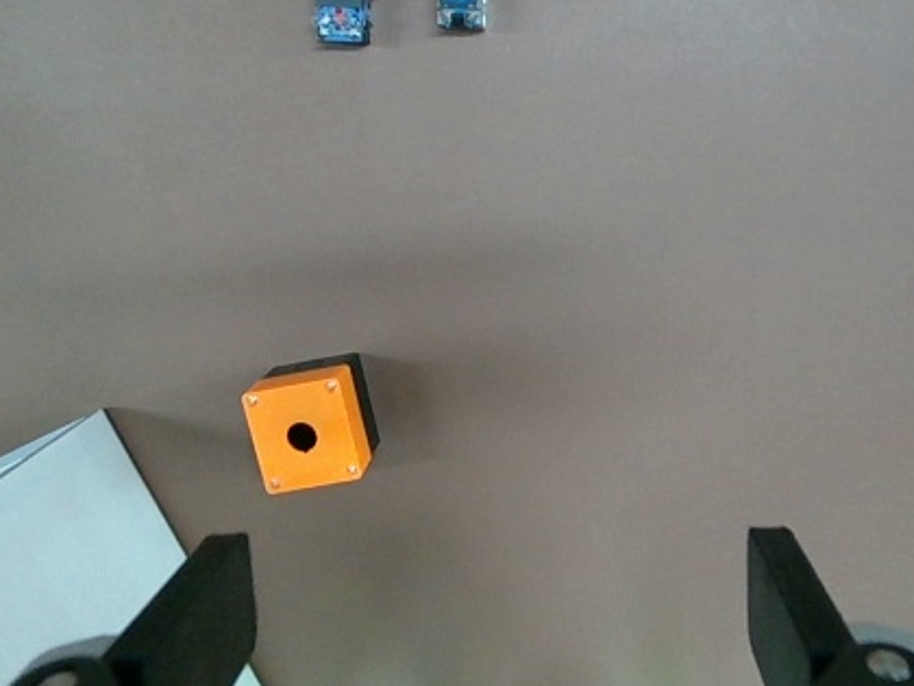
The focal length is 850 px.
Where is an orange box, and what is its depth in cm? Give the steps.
Location: (312, 421)
Edge pixels: (298, 365), (324, 484)
Size in the image = sqrt((324 - 298)^2 + (484 - 365)^2) = 122 px
True size ≈ 8.9 cm
Distance from the camera = focal length * true size / size in the image = 850 * 8.9 / 122 = 62.0 cm
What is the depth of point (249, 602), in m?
0.149
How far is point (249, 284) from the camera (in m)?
0.645
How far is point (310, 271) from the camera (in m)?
0.643
